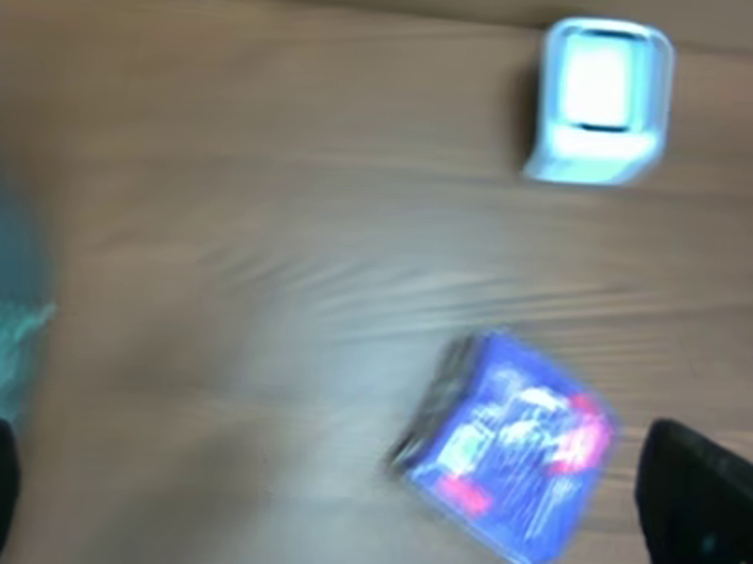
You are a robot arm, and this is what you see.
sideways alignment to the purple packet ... 13.3 centimeters right
